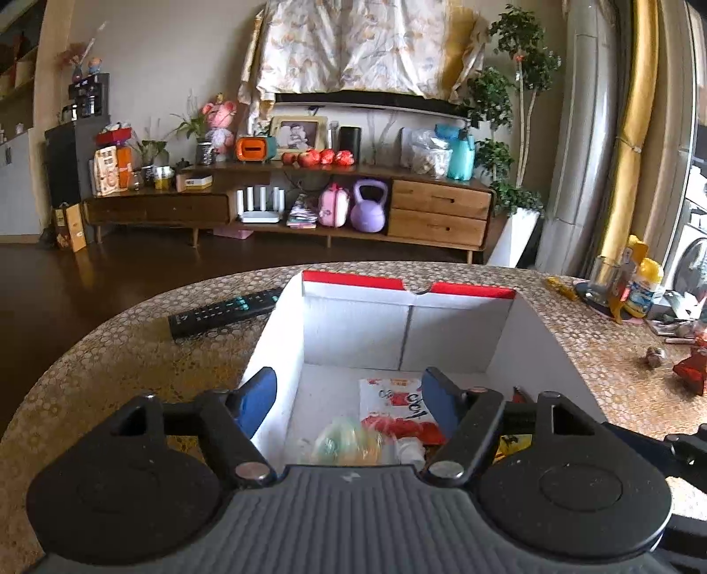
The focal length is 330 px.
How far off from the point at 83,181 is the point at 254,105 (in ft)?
4.06

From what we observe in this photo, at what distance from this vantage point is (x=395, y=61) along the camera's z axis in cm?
131.1

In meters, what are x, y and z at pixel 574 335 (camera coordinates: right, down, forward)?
(0.325, 0.060, 0.403)

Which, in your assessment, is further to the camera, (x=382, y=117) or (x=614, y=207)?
(x=382, y=117)

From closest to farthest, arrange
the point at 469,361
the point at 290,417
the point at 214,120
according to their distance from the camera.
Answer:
the point at 290,417 < the point at 469,361 < the point at 214,120

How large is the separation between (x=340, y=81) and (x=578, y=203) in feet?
4.35

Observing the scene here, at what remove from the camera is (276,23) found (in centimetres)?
126.5

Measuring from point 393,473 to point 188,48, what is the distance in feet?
7.37

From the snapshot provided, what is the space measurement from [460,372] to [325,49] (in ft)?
5.53

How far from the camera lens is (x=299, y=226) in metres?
1.60

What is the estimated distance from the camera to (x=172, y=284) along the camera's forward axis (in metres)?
1.37

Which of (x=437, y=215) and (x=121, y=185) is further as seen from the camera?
(x=121, y=185)

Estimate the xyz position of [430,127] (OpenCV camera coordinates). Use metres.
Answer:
(0.423, -0.902, 1.594)

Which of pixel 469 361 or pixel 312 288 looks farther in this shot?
pixel 469 361

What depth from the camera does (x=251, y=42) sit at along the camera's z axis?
1.30 metres

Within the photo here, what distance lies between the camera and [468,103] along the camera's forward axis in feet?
4.44

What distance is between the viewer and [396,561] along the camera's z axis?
0.04 m

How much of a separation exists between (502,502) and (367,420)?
0.19 metres

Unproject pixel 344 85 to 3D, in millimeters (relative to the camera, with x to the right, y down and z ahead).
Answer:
(-33, -1022, 1395)

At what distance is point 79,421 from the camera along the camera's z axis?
0.22 m

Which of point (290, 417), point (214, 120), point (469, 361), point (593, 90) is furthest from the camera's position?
point (214, 120)

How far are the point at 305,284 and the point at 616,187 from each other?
1638 millimetres

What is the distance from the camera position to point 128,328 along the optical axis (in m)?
0.35
